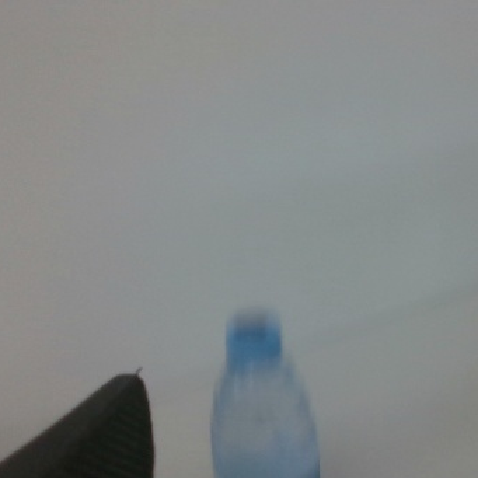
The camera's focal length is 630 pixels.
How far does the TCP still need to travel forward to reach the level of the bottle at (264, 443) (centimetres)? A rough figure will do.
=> About 19 cm
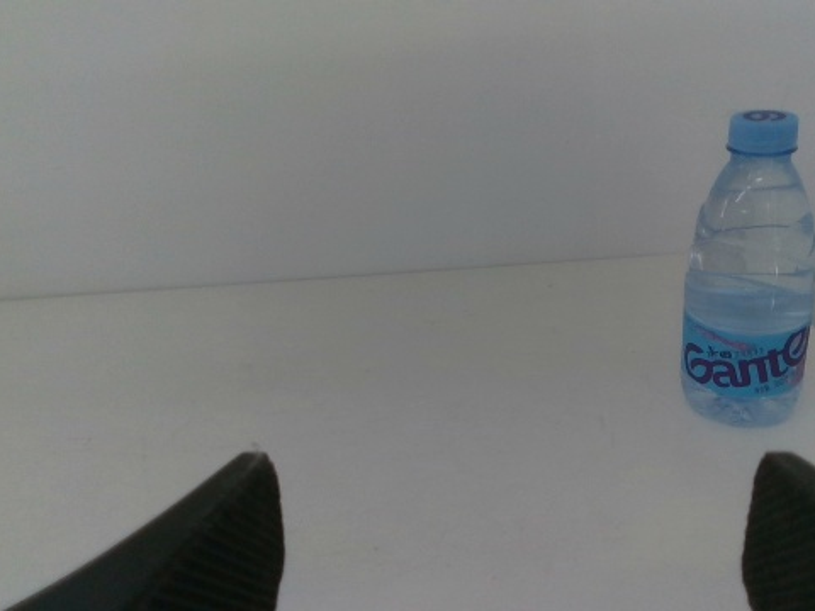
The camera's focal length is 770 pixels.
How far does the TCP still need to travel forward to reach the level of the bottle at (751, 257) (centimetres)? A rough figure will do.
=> About 26 cm
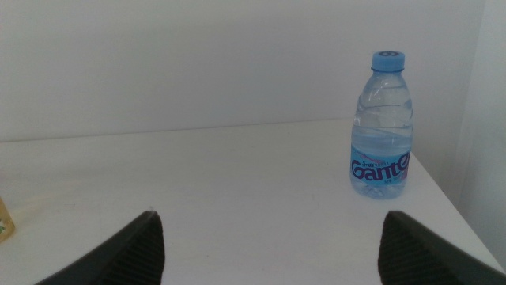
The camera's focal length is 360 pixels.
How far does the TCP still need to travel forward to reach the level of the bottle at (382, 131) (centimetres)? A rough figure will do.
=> About 26 cm
